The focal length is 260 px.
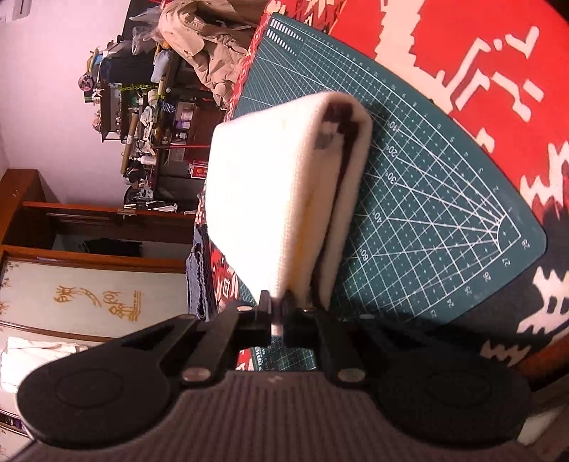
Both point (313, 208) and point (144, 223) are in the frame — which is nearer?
point (313, 208)

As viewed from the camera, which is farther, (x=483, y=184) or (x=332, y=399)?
(x=483, y=184)

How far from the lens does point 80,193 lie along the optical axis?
225.8cm

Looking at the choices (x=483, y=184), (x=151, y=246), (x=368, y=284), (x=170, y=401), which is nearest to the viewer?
(x=170, y=401)

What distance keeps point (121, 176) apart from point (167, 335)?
106.93 inches

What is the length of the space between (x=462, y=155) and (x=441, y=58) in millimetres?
55

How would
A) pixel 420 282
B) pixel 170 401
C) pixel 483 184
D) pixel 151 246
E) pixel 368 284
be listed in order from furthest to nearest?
pixel 151 246 → pixel 368 284 → pixel 420 282 → pixel 483 184 → pixel 170 401

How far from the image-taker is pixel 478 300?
3.05 inches

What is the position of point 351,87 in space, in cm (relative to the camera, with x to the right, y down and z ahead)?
(5.3, -10.0, 15.5)

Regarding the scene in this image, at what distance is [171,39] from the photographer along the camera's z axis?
82.5cm

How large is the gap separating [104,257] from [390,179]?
2232mm

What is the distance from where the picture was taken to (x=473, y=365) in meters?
0.05

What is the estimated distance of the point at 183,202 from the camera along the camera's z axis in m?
2.46

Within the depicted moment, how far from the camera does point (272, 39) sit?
0.31m

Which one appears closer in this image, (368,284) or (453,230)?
(453,230)

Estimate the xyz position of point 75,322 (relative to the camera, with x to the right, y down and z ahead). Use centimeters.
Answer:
(-143.9, 64.2, 143.1)

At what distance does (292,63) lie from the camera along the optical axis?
24.2 cm

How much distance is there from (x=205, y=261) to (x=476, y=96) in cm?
52.8

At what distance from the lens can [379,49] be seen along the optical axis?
0.424 feet

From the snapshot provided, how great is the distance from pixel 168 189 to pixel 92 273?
3.905 ft

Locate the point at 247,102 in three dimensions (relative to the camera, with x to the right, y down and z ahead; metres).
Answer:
(-0.043, -0.213, 0.390)

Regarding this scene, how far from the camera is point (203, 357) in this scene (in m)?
0.06

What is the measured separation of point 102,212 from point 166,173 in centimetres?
76.9
